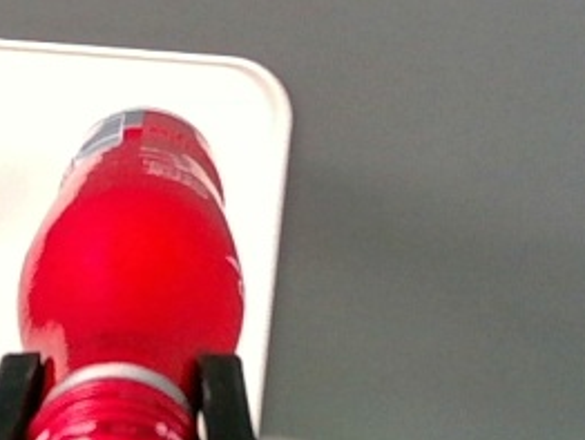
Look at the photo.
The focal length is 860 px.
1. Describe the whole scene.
A shiny red bottle is seen from above between two dark gripper fingers at the bottom left. Behind it is a white, flat item with a rounded corner. The rest of the view is a plain grey surface.
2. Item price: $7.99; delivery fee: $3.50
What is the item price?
$7.99
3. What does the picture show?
A close view of a red bottle between dark gripper fingers, with a white item and a grey surface behind it.
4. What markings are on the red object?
It has blurry pale print and a grey-and-white patch near its far end.
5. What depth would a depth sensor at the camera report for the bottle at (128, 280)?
15.9 centimetres
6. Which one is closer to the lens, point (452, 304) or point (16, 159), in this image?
Point (16, 159)
